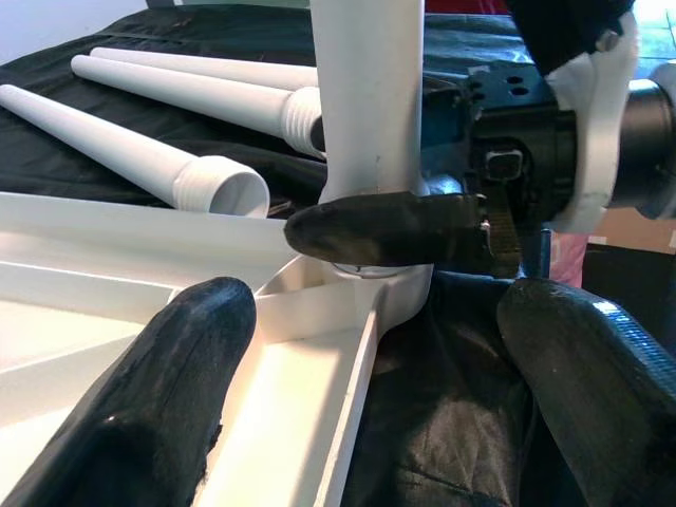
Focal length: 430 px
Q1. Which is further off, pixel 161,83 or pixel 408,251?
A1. pixel 161,83

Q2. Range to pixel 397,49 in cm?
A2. 12.8 cm

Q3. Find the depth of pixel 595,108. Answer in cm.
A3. 13.0 cm

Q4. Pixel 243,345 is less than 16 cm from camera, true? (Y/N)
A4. Y

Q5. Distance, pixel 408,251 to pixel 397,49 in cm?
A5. 6.4 cm

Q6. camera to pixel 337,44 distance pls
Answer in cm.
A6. 12.9 cm

